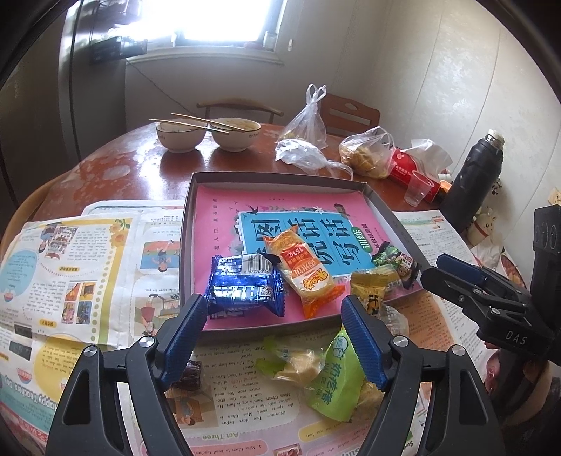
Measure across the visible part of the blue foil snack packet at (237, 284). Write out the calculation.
Physical span ≈ 6.6 cm
Edge pixels: (208, 284), (283, 285)
Span in pixels = √((283 - 208)² + (285 - 284)²) = 75 px
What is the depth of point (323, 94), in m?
0.42
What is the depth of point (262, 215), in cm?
29.0
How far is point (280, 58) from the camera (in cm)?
93.0
